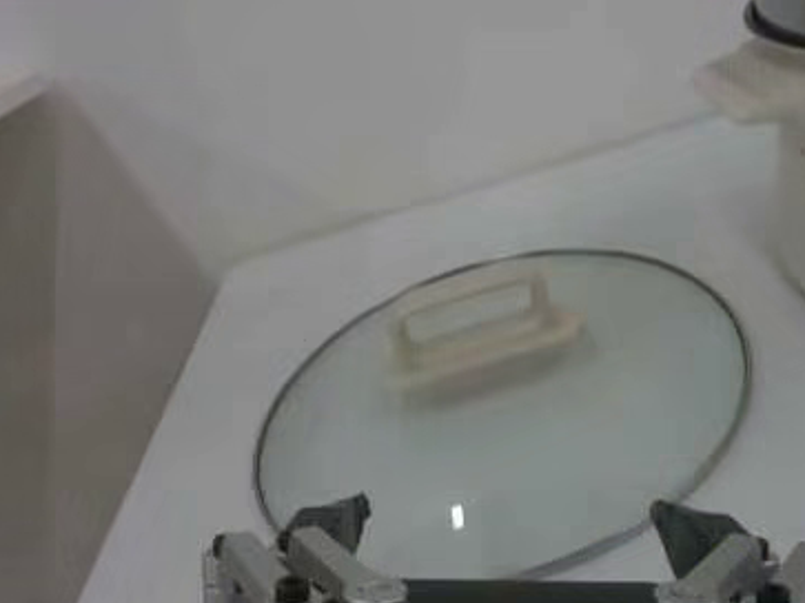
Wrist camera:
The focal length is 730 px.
If you stretched a string from the lid near (522, 402) straight to the beige handle near (440, 360), how long would it be (cm)?
Answer:
5.0
Not the length, the width: how wide is the beige handle near (440, 360) (cm)?
Answer:
5.3
Before I go further, how long is the beige handle near (440, 360) (cm)?
Answer:
8.9
How far is the lid from me, looking through this camera (cm)?
Answer:
39.9
